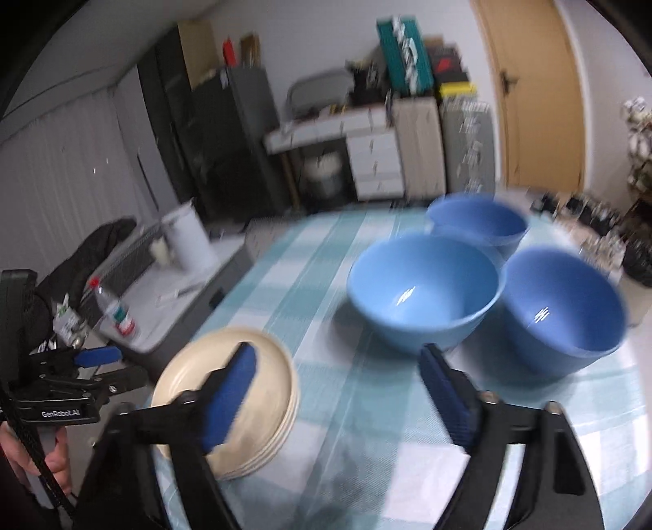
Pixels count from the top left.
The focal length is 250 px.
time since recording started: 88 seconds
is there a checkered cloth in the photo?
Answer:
yes, there is
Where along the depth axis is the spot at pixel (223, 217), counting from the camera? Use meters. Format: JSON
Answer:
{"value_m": 2.320}
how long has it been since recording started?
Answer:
88 seconds
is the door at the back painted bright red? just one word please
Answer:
no
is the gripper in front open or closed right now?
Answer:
it's open
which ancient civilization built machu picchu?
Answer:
the inca built machu picchu in the 15th century.
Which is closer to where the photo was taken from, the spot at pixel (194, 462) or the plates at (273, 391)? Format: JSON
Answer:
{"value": "spot at pixel (194, 462)"}
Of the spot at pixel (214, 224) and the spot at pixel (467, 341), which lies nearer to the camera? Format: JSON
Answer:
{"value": "spot at pixel (467, 341)"}
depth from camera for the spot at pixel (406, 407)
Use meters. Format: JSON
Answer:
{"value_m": 0.218}
